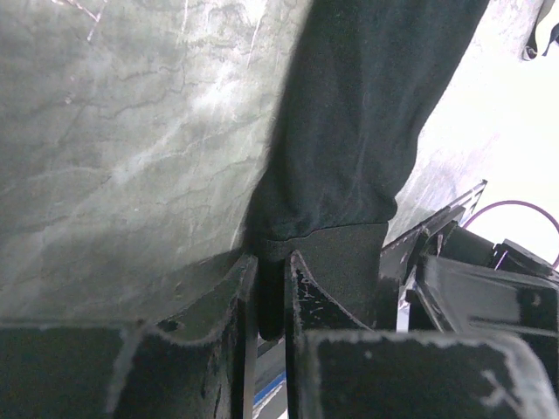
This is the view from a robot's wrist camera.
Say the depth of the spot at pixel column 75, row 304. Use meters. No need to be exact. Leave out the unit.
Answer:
0.10
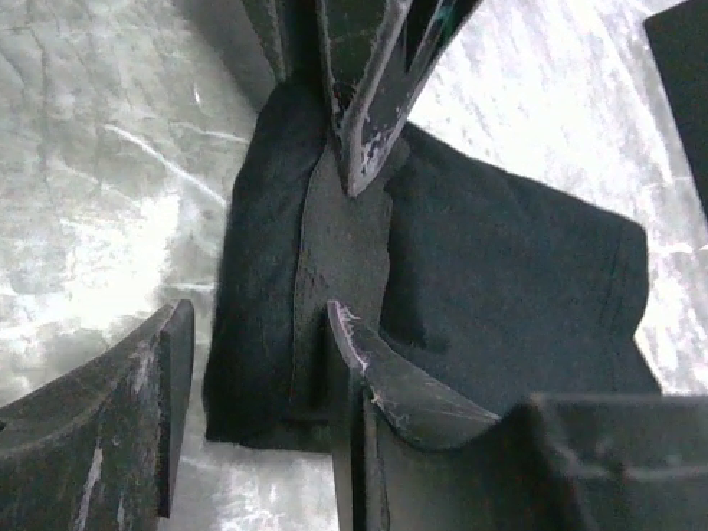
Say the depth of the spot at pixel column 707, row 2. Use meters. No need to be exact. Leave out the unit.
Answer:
0.31
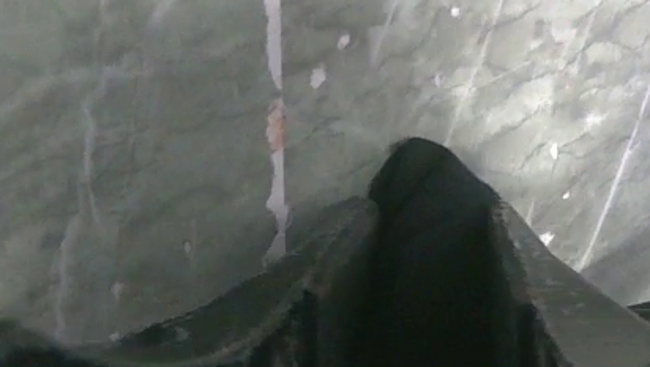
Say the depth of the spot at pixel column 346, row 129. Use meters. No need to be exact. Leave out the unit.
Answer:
0.14
